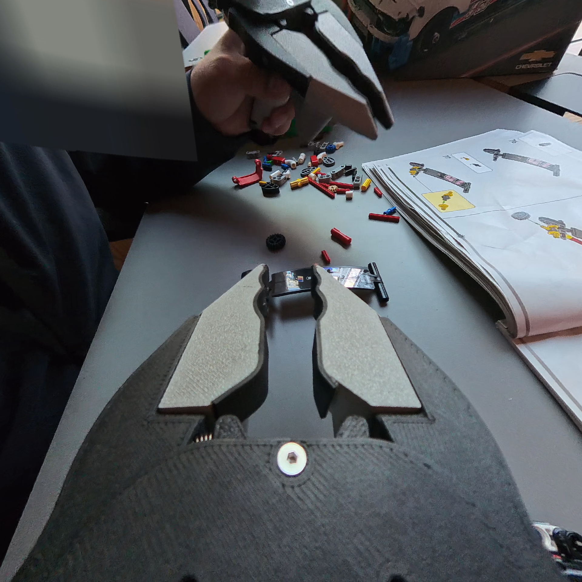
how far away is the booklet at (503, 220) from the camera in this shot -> Around 21 cm.
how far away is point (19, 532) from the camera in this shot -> Around 14 cm.
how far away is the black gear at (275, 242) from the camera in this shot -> Around 26 cm.
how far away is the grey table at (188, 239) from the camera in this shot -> Around 29 cm.
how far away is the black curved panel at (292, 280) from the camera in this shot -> Around 20 cm.
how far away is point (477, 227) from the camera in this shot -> Around 21 cm.
